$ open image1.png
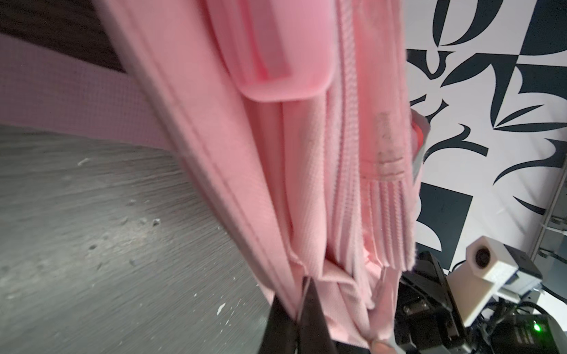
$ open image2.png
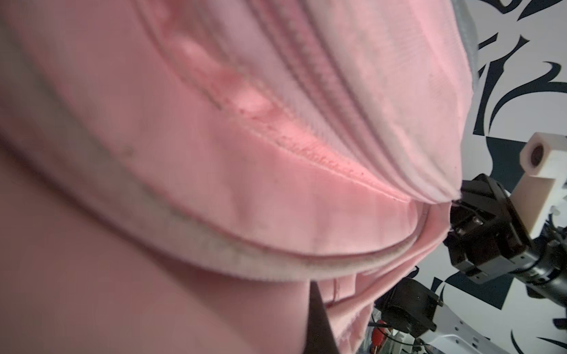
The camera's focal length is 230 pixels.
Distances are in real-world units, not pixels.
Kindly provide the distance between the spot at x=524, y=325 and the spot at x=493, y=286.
~100 millimetres

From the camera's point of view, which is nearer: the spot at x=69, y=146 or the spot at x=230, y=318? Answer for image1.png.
Closer: the spot at x=69, y=146

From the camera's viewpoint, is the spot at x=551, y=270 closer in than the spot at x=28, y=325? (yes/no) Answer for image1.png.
no

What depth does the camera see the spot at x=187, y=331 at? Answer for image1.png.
Around 202 millimetres.

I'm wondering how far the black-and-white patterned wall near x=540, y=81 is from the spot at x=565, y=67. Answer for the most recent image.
Close to 40 millimetres.

